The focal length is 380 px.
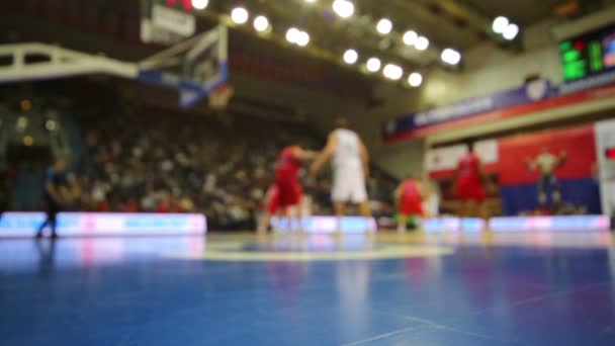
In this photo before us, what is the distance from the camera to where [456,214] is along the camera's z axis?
663 inches

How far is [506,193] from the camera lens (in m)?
14.3

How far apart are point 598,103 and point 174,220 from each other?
13204 millimetres

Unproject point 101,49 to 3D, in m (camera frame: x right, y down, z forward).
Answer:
(-7.89, -4.75, 14.74)

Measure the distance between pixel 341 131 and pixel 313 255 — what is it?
2965 mm

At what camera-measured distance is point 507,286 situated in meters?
1.37

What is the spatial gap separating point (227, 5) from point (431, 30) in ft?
24.5

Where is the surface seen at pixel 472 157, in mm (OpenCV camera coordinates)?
(2855, -271, 6637)

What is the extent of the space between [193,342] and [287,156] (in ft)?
18.2

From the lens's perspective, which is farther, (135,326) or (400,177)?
(400,177)

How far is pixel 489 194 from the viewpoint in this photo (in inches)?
629

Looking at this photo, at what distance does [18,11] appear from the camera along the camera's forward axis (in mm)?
11508

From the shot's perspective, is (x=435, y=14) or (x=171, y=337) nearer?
(x=171, y=337)

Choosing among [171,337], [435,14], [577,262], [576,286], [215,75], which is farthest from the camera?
[435,14]

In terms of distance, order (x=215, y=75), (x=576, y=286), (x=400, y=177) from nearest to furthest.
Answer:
(x=576, y=286), (x=215, y=75), (x=400, y=177)

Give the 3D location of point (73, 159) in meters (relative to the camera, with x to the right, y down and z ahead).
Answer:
(-7.23, -0.42, 11.88)

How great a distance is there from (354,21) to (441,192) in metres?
9.76

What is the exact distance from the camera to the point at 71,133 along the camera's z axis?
1251cm

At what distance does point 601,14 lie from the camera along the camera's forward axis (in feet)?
34.8

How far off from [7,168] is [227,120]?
9.88 meters

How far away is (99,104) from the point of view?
14539mm

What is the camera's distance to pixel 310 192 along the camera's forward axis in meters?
14.6

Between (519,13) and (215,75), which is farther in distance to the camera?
(519,13)
